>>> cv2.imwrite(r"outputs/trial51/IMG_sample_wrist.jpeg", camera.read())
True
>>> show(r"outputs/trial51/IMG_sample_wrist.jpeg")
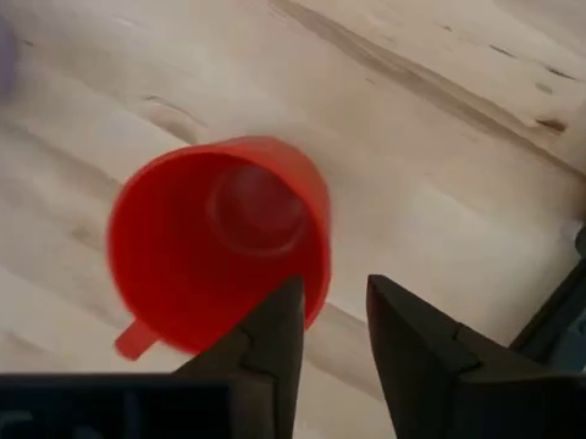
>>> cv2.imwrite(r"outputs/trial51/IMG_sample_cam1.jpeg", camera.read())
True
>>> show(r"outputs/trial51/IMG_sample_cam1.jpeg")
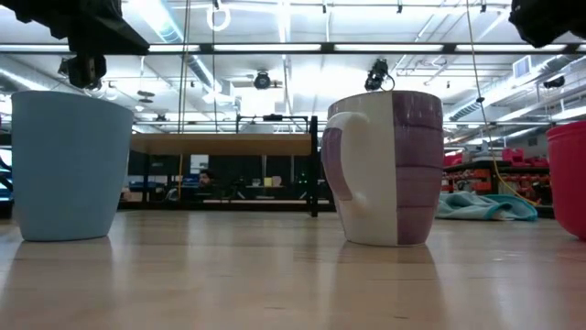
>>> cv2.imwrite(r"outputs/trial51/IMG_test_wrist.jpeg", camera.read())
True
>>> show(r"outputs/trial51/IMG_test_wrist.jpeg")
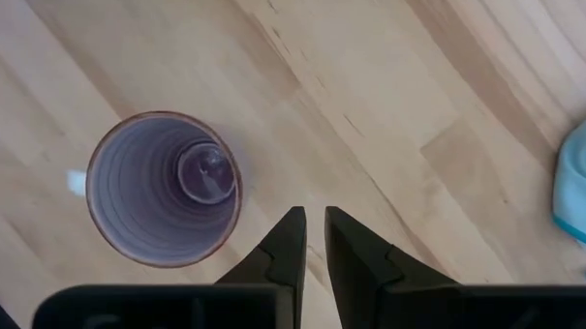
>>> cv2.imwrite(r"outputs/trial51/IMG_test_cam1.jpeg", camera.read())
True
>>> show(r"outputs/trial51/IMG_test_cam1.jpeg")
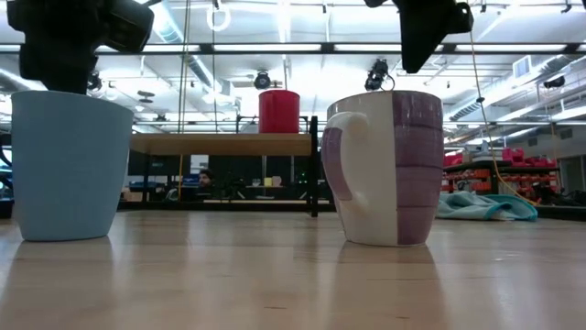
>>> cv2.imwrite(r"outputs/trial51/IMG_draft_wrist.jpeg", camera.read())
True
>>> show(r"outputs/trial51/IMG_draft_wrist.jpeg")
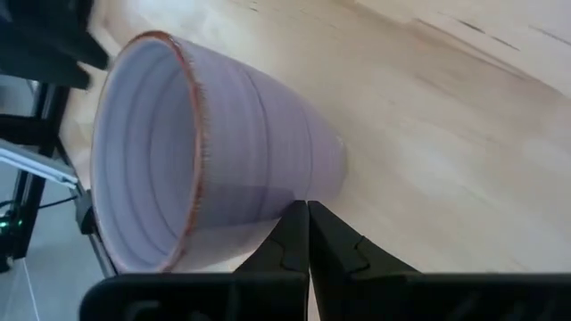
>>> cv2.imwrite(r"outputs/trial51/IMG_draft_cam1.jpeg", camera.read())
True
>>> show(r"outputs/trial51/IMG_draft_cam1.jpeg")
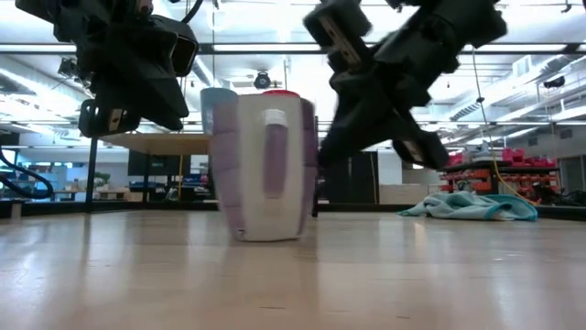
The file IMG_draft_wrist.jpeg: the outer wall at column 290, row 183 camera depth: 11.3 centimeters.
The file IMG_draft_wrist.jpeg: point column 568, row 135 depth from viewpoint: 11.1 centimeters.
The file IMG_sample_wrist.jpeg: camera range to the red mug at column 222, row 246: 23.7 centimeters.
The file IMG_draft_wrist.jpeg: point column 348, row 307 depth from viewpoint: 6.1 centimeters.
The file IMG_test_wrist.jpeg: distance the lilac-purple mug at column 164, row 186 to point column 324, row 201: 13.2 centimeters.
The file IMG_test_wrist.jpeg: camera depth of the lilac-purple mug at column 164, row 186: 24.0 centimeters.
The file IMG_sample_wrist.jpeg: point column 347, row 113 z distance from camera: 21.6 centimeters.
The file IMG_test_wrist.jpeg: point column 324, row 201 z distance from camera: 27.4 centimeters.
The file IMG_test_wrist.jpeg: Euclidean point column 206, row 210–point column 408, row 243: 17.8 centimeters.
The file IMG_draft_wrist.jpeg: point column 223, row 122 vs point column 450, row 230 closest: Point column 223, row 122.
